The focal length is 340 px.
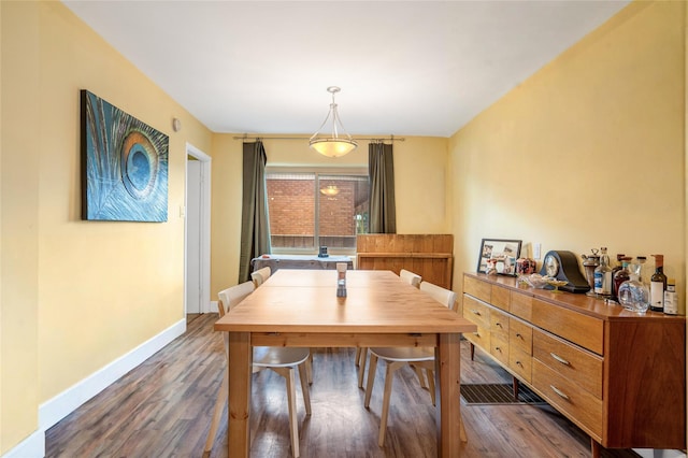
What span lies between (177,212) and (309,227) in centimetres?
191

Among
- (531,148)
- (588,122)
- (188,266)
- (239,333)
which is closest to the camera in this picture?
(239,333)

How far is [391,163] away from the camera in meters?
4.87

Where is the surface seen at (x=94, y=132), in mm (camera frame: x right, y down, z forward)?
(-1739, -670, 2340)

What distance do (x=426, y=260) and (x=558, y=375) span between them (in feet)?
9.28

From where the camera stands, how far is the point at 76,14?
7.26ft

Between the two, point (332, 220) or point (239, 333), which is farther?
point (332, 220)

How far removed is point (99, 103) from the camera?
2.40 meters

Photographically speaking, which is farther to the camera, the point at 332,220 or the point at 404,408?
the point at 332,220

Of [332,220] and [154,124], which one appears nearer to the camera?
[154,124]

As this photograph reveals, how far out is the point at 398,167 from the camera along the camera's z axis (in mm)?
4926

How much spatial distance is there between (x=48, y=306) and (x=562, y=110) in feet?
12.3

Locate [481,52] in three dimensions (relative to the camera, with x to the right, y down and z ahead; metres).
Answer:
(1.05, -1.36, 2.58)

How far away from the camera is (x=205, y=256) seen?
4.78 metres

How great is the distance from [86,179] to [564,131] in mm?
3425

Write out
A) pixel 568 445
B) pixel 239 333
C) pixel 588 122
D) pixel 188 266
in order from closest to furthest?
pixel 239 333 → pixel 568 445 → pixel 588 122 → pixel 188 266

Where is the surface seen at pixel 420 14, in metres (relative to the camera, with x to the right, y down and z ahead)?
(0.49, -1.37, 2.14)

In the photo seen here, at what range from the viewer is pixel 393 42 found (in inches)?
96.4

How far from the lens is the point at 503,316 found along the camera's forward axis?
8.32 feet

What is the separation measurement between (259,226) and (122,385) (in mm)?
2566

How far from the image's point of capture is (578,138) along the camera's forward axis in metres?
2.38

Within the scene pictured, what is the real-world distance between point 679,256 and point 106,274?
11.9 ft

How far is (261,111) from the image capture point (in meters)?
3.91
